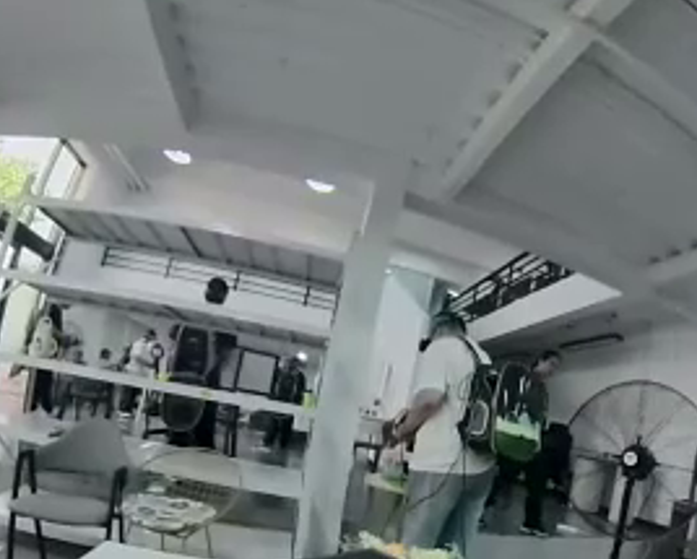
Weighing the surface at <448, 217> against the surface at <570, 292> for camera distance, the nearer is the surface at <448, 217>.
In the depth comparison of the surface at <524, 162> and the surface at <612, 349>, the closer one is the surface at <524, 162>.
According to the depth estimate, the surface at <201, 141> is 2.9 m from the camera.
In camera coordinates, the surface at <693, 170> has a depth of 1.9 m.
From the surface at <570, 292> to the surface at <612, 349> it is 1.3 m.
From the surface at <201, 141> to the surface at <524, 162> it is 2.1 m.
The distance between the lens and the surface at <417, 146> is 2.8 m.
